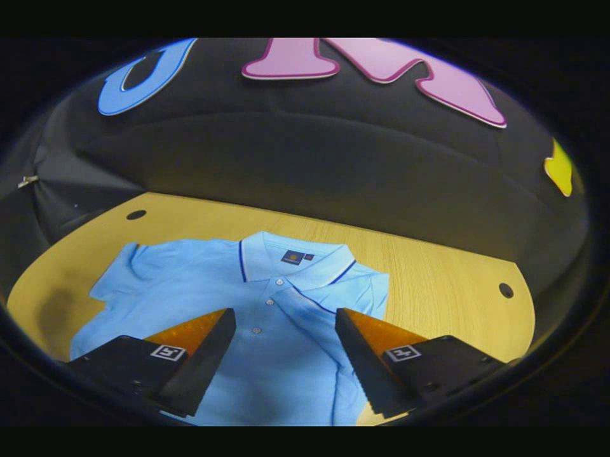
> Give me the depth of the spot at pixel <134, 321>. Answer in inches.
The spot at pixel <134, 321> sits about 6.7in away.
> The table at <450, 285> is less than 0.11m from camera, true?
No
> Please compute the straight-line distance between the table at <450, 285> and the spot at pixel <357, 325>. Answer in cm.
approx 28.9cm
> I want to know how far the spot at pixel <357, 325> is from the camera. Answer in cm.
I'd estimate 11.6cm.
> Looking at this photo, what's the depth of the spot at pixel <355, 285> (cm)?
That's 27.0cm.
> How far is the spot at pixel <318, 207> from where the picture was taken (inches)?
That's 15.8in.
